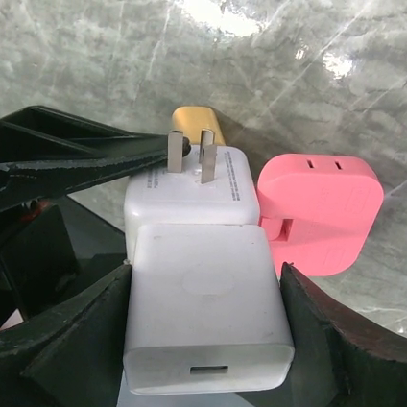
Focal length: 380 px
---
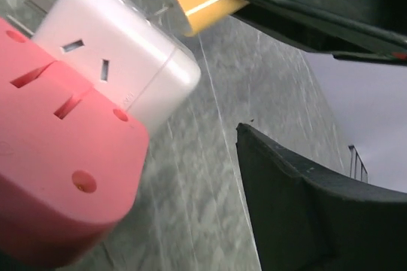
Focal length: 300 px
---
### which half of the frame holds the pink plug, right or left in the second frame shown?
left

